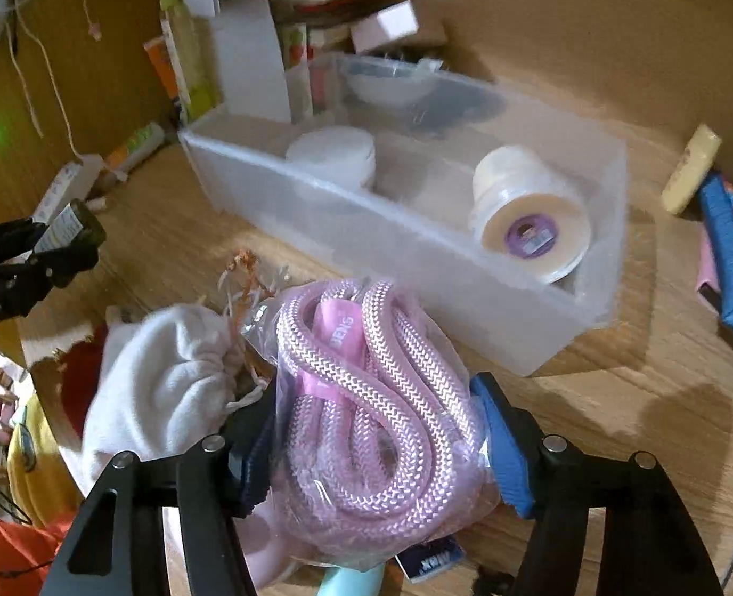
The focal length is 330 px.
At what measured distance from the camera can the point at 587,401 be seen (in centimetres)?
14.1

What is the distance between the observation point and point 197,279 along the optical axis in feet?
0.675

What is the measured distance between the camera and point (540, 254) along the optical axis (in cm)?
15.9

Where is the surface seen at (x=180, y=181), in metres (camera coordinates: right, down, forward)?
(-0.186, -0.115, 0.276)

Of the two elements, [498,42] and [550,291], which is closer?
[550,291]

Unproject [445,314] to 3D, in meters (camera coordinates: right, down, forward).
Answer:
(0.038, 0.008, 0.154)

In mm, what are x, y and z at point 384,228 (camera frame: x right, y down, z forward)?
(7, -27, 129)

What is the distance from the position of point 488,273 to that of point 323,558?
111 mm

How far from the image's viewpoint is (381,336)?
0.339 ft

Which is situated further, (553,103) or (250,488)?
(553,103)

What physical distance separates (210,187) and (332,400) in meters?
0.194

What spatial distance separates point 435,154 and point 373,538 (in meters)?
0.270

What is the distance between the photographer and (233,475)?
67 millimetres

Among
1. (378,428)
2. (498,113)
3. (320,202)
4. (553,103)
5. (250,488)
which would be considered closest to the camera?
(250,488)

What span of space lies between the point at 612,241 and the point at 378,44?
0.885 feet

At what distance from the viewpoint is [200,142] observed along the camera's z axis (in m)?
0.167

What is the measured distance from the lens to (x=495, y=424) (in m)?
0.084

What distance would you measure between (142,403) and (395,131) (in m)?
0.279

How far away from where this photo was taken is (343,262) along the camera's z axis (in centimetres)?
18.3

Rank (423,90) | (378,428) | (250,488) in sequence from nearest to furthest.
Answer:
(250,488), (378,428), (423,90)

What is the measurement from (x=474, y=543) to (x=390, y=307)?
0.115 metres

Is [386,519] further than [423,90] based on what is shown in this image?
No

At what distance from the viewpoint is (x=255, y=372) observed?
5.89 inches
